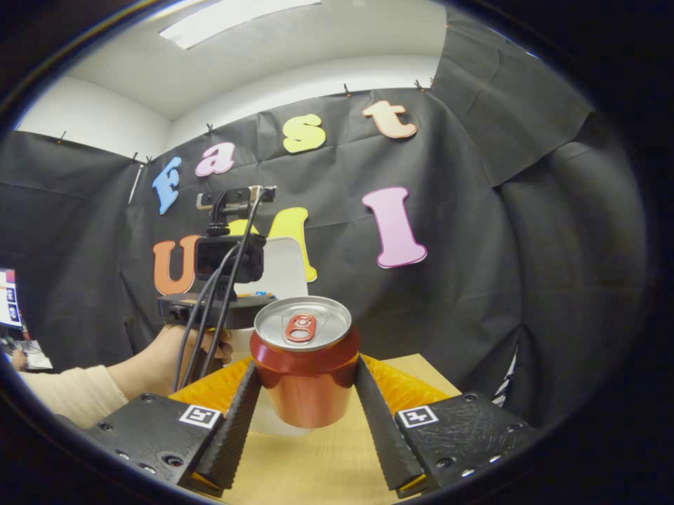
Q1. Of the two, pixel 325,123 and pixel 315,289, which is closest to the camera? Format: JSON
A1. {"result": "pixel 315,289"}

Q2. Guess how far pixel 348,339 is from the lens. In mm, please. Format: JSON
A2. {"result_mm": 110}

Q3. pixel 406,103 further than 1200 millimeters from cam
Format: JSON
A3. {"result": false}

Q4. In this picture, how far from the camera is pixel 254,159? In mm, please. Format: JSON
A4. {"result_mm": 904}

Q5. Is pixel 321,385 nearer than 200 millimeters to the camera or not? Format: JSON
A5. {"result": true}

